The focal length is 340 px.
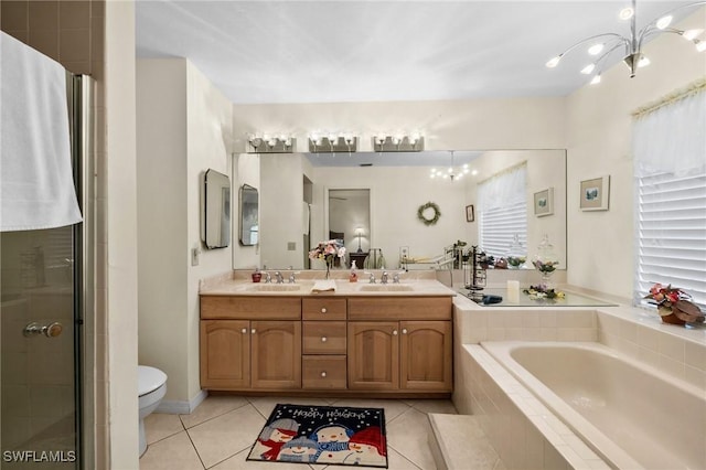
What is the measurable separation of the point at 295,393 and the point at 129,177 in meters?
1.98

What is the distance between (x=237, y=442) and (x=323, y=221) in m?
1.81

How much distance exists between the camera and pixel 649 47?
2059 millimetres

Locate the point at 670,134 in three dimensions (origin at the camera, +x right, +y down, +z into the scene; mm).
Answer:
(1810, -576, 1918)

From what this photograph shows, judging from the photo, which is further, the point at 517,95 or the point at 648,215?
the point at 517,95

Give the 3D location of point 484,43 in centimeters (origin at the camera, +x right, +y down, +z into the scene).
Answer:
(84, -122, 214)

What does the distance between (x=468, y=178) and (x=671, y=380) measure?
77.6 inches

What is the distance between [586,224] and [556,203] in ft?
1.05

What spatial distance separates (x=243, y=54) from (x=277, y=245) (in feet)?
5.15

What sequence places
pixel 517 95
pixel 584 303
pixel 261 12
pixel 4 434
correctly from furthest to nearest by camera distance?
1. pixel 517 95
2. pixel 584 303
3. pixel 261 12
4. pixel 4 434

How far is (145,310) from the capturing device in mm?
2396

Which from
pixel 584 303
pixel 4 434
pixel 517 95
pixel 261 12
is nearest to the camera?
pixel 4 434

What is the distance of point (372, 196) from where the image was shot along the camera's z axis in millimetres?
3127

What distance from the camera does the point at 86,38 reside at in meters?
1.14

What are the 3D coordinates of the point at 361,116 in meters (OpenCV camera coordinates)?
(0.07, -1.07, 3.04)

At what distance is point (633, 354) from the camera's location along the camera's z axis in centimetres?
190

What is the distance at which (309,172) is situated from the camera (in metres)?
3.12

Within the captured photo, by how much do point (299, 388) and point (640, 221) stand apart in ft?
8.53

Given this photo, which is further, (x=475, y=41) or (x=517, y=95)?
(x=517, y=95)

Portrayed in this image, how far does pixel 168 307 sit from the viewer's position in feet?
7.82

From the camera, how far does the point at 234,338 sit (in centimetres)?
253

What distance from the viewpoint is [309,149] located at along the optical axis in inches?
121

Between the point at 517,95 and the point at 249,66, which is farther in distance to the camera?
the point at 517,95
